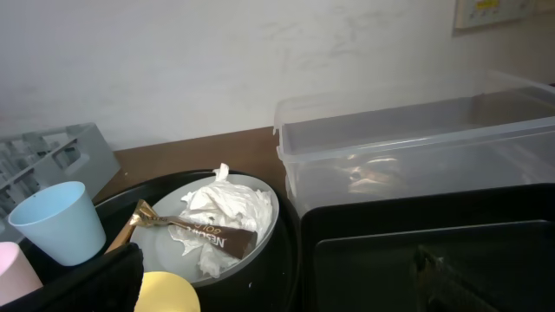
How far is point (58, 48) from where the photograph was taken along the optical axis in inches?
21.93

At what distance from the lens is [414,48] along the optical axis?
548mm

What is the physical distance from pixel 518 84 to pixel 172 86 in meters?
0.58

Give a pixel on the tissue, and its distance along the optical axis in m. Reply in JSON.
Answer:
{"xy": [226, 208], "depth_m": 0.335}

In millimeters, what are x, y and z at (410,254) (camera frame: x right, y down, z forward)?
(135, 99, 278)

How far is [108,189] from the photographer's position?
1.668ft

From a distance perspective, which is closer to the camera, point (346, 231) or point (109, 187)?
point (346, 231)

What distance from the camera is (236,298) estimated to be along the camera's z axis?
0.27 meters

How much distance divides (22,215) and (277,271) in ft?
0.99

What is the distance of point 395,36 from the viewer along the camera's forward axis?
0.54 meters

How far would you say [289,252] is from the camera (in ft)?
0.99

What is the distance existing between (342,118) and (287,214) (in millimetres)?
203

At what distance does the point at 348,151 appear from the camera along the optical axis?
0.894 ft

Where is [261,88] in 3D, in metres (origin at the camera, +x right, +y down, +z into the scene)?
(-0.028, -0.140, 0.592)

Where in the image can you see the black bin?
[416,260]

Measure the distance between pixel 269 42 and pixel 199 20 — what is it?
0.14 metres

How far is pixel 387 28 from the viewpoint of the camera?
1.740 feet

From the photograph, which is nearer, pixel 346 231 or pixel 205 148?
pixel 346 231

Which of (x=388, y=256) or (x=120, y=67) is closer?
(x=388, y=256)
